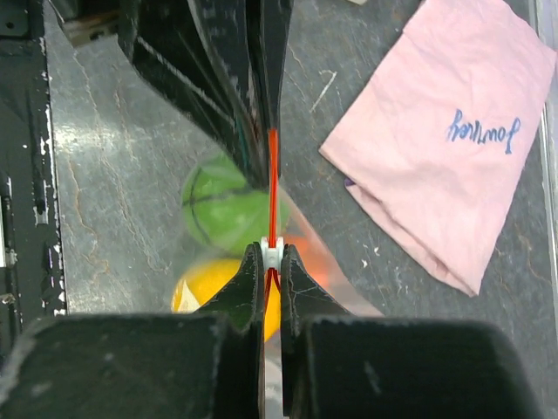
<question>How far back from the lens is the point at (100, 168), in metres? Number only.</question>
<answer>0.359</answer>
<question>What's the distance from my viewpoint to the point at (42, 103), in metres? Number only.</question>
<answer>0.344</answer>
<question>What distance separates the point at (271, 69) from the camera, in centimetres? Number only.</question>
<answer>12.5</answer>
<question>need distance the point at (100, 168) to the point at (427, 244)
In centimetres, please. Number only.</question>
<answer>40.8</answer>
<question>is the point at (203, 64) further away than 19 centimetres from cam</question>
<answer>No.</answer>
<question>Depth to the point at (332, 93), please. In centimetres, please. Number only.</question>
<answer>44.3</answer>
